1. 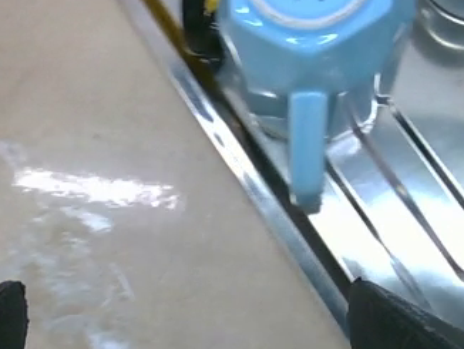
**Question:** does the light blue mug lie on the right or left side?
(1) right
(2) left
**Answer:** (1) right

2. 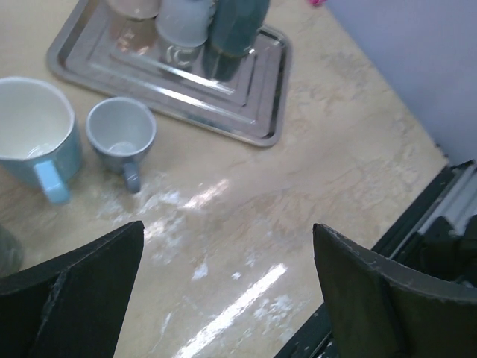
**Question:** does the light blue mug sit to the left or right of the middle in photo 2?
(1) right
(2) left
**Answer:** (2) left

